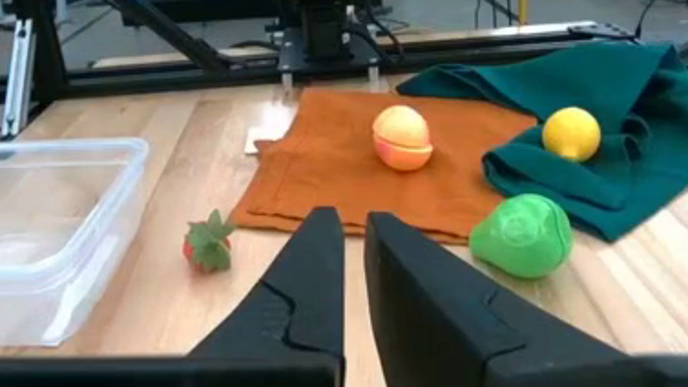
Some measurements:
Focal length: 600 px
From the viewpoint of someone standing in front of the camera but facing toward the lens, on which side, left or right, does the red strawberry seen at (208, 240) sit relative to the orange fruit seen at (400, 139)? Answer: right
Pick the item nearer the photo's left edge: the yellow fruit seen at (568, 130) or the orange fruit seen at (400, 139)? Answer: the orange fruit
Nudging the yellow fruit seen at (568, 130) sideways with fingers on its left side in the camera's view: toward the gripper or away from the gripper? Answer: away from the gripper
